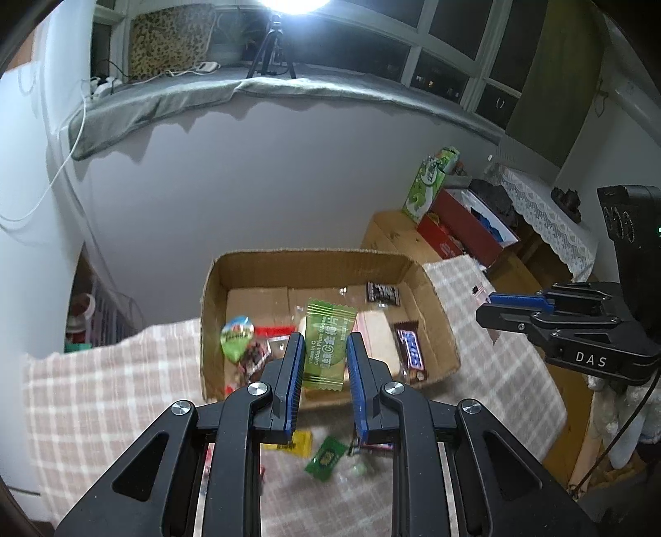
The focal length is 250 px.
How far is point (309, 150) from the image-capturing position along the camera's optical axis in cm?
61.5

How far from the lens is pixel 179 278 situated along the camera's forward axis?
2.418 feet

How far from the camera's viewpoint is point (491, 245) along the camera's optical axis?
2.189 feet

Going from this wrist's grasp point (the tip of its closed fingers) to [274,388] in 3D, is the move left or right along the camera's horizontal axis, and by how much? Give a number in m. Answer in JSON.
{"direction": "left", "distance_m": 0.018}

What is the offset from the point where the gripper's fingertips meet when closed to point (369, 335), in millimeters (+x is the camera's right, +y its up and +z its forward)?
(47, -30, 134)

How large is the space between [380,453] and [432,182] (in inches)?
33.44

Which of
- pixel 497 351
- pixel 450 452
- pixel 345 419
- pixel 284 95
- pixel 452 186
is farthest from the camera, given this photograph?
pixel 452 186

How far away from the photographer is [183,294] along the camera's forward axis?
2.610 ft

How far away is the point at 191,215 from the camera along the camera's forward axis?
598 mm

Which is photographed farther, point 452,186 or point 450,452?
point 452,186

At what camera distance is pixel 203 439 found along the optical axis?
2.50 inches

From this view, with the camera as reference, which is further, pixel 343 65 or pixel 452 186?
pixel 343 65

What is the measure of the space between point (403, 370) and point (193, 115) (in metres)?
0.602

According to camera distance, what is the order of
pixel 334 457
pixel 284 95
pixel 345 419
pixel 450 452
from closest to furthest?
pixel 450 452, pixel 334 457, pixel 345 419, pixel 284 95

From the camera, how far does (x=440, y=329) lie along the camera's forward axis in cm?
27.6

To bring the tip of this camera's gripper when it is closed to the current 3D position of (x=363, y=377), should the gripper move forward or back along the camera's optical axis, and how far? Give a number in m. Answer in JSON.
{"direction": "back", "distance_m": 0.043}

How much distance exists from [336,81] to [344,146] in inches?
8.69

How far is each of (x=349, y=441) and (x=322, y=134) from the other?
2.140ft

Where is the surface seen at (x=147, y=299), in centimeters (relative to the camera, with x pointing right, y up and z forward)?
(-62.5, -8.7, 72.8)

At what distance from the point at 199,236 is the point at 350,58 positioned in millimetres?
1253

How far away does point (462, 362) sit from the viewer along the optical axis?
0.307 m

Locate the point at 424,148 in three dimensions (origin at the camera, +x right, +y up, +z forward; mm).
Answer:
(346, 439, 762)

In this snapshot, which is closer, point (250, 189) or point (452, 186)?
point (250, 189)

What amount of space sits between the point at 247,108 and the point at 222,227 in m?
0.344

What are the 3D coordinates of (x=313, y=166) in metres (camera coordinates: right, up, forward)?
(-0.034, 0.299, 0.657)

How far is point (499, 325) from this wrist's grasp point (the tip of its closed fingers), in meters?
0.122

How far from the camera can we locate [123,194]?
0.448m
